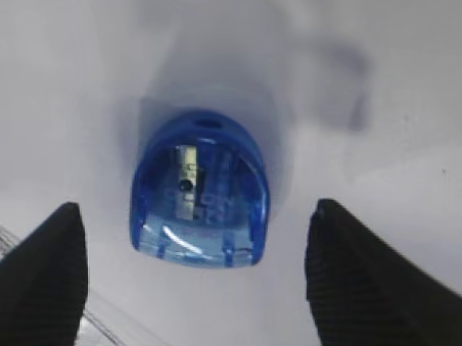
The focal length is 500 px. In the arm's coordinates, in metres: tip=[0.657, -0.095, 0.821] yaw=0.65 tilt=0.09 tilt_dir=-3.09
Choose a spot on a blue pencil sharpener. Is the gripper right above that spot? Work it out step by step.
Blue pencil sharpener: pixel (199, 191)
Going straight down, the gripper lands at: (195, 194)
Offset right in the picture: about 0.001 m
Offset up in the picture: about 0.001 m
Picture right, in the arm's axes = (cos(yaw), sin(yaw)) = (cos(0.65), sin(0.65)) = (0.796, 0.605)
Picture up, in the arm's axes = (-sin(yaw), cos(yaw)) = (-0.605, 0.796)
Move = offset right * picture right + offset up * picture up = 0.001 * (0.796, 0.605) + 0.001 * (-0.605, 0.796) = (0.000, 0.001) m
New position = tip + move = (0.657, -0.095) + (0.000, 0.001) = (0.657, -0.094) m
Length of the move = sqrt(0.000^2 + 0.001^2) = 0.001 m
Lined up (within 0.02 m)? 0.001 < 0.02, so yes
